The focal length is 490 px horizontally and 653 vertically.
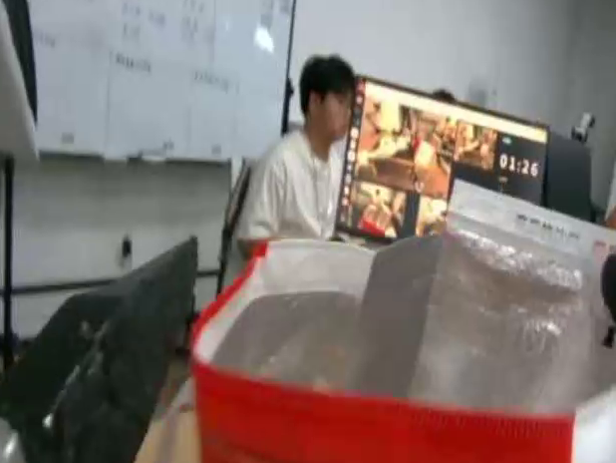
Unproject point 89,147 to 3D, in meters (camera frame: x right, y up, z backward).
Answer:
(-1.065, 0.307, -2.511)

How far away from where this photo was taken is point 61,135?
2.42 metres

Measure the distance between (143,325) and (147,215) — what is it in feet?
9.67

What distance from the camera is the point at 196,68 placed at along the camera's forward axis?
2845mm

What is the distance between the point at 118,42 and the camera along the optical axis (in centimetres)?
254.6

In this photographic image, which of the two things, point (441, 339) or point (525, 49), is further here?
point (525, 49)

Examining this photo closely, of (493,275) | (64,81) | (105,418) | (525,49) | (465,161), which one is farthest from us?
(525,49)

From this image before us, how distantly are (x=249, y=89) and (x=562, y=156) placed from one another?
6.430 ft

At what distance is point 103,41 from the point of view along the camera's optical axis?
8.218 ft

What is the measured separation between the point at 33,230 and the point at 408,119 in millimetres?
1988

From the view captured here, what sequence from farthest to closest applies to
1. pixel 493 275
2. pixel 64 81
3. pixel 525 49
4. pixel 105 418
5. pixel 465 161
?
pixel 525 49
pixel 64 81
pixel 465 161
pixel 493 275
pixel 105 418

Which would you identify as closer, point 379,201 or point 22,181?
point 379,201

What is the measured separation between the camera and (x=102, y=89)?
252.1cm

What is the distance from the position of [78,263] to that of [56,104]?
656 millimetres

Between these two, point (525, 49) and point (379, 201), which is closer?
point (379, 201)

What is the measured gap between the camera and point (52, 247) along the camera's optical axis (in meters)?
2.61

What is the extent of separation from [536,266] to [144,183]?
8.963 ft

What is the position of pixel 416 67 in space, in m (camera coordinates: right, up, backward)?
(0.893, 1.016, -3.994)

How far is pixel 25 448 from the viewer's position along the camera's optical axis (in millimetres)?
71

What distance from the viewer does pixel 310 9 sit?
10.758 feet

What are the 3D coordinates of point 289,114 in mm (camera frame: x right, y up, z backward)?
(-118, 584, -3301)

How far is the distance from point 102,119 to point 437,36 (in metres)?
2.74

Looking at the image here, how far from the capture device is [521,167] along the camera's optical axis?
138.4cm
